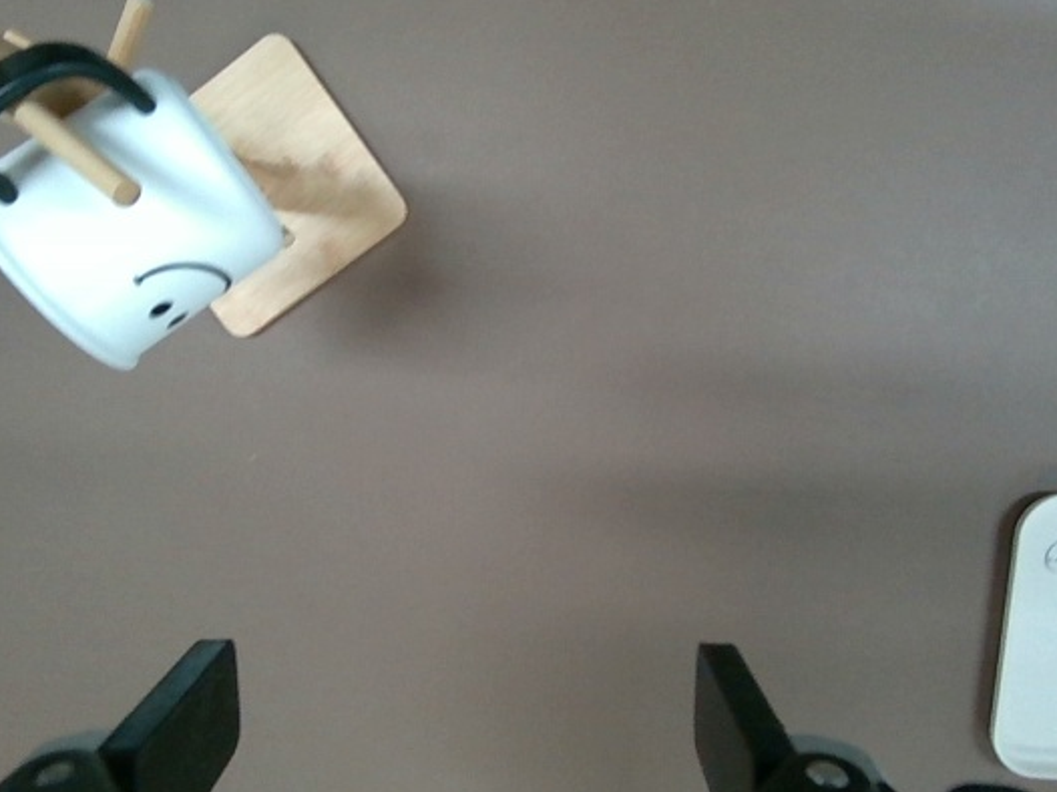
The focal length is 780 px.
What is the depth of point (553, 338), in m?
0.574
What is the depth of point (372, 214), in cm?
55.8
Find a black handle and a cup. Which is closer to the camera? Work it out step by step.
Black handle: pixel (31, 69), depth: about 25.2 cm
Cup: pixel (115, 276), depth: about 28.8 cm
Depths: 25.2 < 28.8
Answer: black handle
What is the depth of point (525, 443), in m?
0.582
